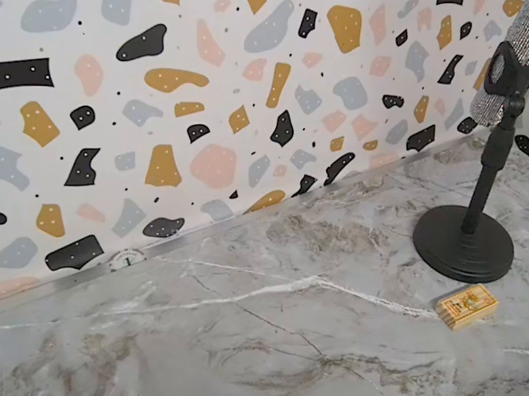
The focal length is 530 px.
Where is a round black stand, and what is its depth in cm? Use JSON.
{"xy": [471, 258], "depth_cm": 59.6}
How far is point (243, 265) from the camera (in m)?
0.585
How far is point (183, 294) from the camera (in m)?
0.550
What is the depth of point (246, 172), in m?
0.645
